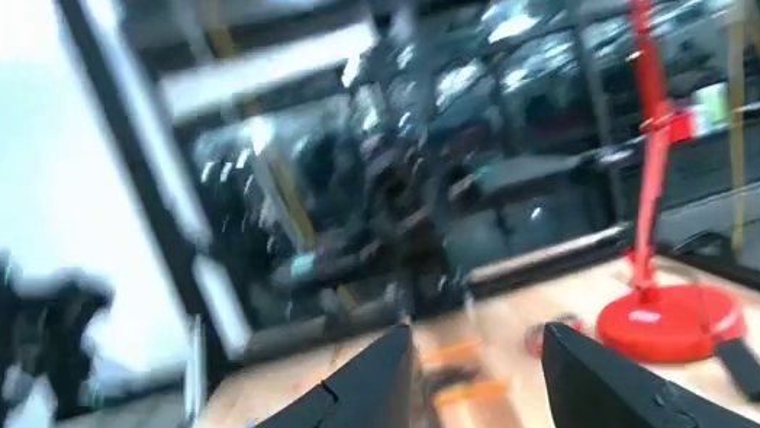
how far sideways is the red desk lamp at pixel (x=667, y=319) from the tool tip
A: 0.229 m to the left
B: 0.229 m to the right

B: 0.229 m to the right

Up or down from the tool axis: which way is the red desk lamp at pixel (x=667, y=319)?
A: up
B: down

B: down

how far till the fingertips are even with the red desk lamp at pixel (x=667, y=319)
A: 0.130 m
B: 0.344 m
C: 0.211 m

B: 0.344 m

